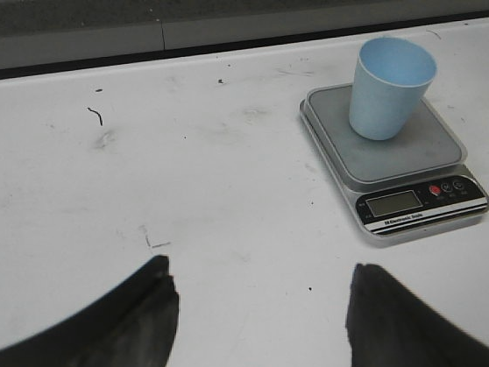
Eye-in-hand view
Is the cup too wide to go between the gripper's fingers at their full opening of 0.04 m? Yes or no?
yes

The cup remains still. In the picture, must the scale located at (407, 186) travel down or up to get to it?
up

